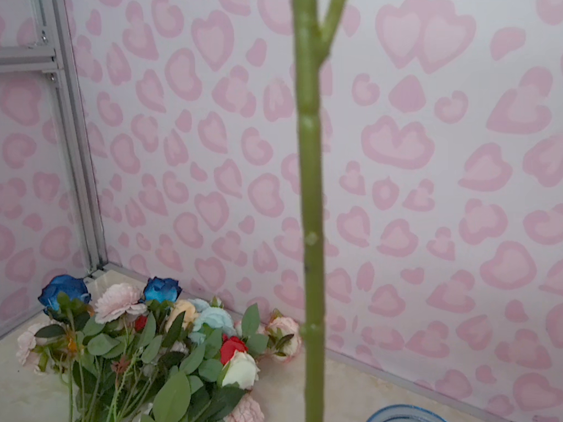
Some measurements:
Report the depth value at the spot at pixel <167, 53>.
63.2 centimeters.
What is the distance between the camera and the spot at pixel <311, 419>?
7.8 centimeters.
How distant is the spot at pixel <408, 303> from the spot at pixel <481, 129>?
27.4 centimeters.
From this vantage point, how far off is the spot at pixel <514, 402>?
55.6 centimeters.
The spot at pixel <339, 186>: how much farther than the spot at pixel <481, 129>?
10.8 centimeters.
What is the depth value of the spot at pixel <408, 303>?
58.6 centimeters.
